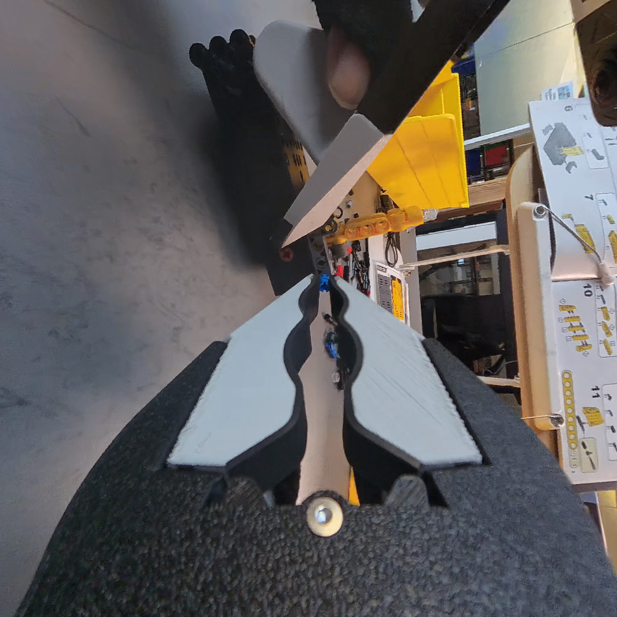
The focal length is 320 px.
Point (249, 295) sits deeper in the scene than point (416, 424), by 105 millimeters.
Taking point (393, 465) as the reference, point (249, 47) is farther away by 63 millimeters.
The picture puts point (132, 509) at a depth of 58 millimeters.
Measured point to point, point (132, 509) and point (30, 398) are 56 millimeters apart.
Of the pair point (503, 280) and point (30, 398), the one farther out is point (503, 280).
